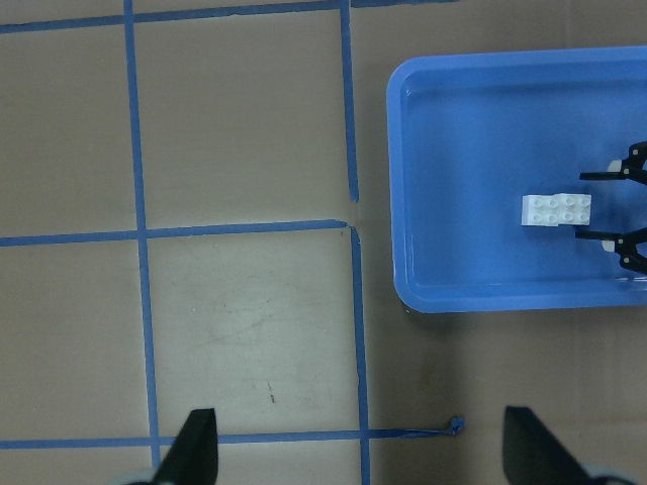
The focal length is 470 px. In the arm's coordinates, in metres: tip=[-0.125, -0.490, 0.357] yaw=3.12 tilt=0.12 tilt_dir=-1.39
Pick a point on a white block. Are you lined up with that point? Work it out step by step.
White block: at (556, 209)
Where the gripper would land: (348, 296)
Error right in the image ≈ 0.221 m
Error up in the image ≈ 0.091 m
Image right, in the arm's axes = (cos(yaw), sin(yaw)) = (cos(3.12), sin(3.12)) = (-1.000, 0.022)
Image up, in the arm's axes = (-sin(yaw), cos(yaw)) = (-0.022, -1.000)
Move = error right × image right + error up × image up = 0.221 × (-1.000, 0.022) + 0.091 × (-0.022, -1.000) = (-0.223, -0.086) m
Target = tip + move = (-0.125, -0.490) + (-0.223, -0.086) = (-0.348, -0.576) m
Distance to move = √((-0.223)² + (-0.086)²) = 0.239 m
Lined up (within 0.02 m)? 0.239 ≥ 0.02, so no
